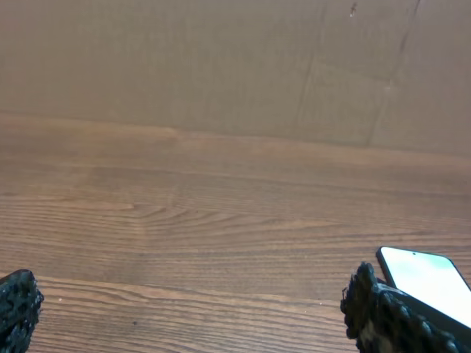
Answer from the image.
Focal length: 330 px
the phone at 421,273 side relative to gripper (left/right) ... right
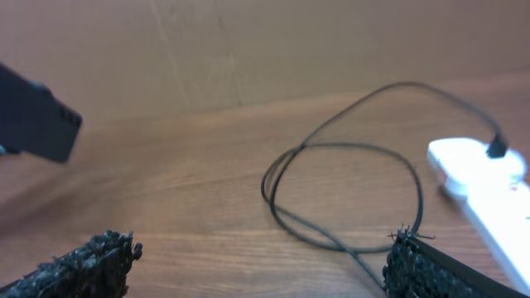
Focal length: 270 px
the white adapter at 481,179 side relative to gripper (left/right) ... right
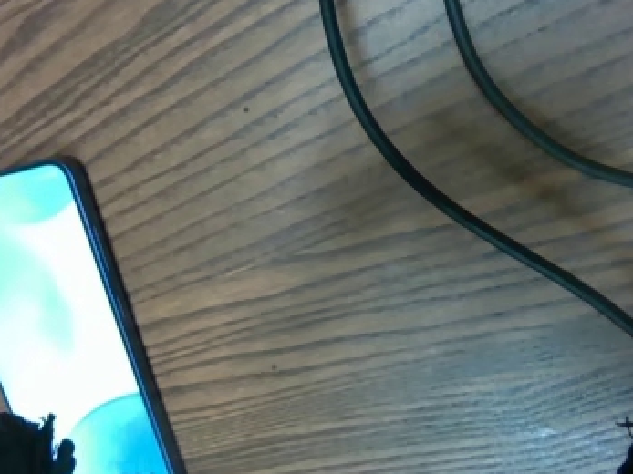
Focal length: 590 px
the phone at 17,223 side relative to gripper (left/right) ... left
